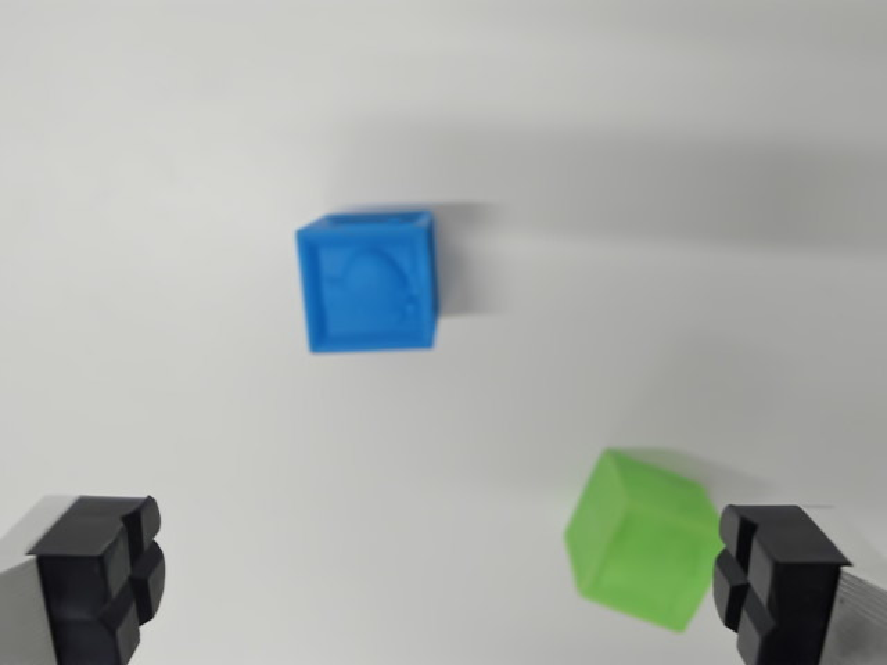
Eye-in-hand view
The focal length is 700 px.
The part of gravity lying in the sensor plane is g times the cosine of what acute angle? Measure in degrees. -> approx. 75 degrees
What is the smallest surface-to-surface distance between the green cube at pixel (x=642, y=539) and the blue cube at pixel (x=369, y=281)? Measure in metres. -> approx. 0.111 meters
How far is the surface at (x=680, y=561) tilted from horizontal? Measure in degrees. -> approx. 1 degree
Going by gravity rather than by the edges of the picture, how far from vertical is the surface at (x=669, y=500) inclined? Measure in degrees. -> approx. 3 degrees
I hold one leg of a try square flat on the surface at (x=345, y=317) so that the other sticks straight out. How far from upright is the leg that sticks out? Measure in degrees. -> approx. 4 degrees
